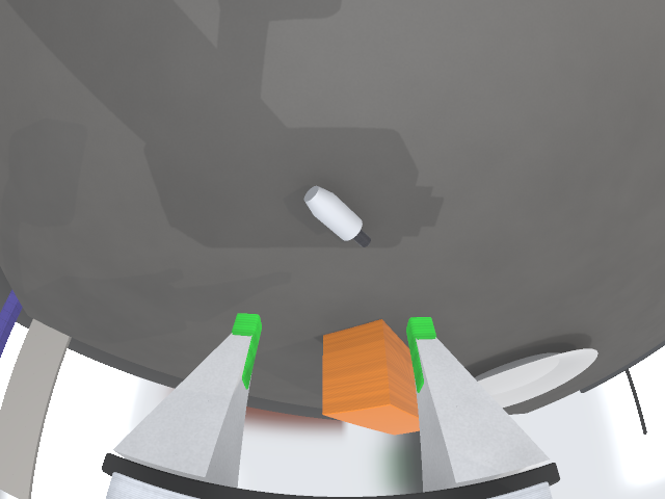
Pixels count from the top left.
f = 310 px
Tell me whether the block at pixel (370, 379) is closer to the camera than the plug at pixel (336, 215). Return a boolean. False
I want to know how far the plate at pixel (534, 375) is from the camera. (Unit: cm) Depth: 32.3 cm.
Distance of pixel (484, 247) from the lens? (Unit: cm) Looks like 14.5 cm.
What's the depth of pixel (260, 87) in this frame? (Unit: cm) 8.8 cm.
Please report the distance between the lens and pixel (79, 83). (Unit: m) Somewhere near 0.076 m.
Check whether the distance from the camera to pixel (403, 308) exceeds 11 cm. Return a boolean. True
